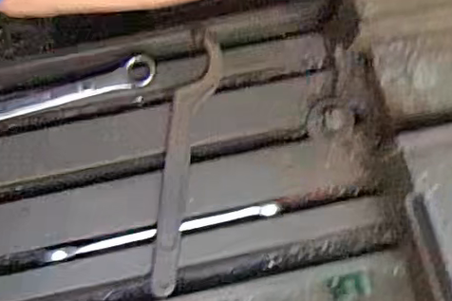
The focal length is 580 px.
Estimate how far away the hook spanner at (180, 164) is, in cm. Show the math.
Edges: (209, 32), (152, 293)
Actual size across the line of sight ~ 25.0 cm
Apparent size = sqrt((209 - 152)**2 + (293 - 32)**2) = 267 px
Depth = focal length * actual size / apparent size = 580 * 25.0 / 267 = 54.3 cm
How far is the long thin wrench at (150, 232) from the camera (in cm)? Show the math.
Edges: (43, 258), (281, 206)
Actual size across the line of sight ~ 22.0 cm
Apparent size = sqrt((281 - 43)**2 + (258 - 206)**2) = 244 px
Depth = focal length * actual size / apparent size = 580 * 22.0 / 244 = 52.3 cm
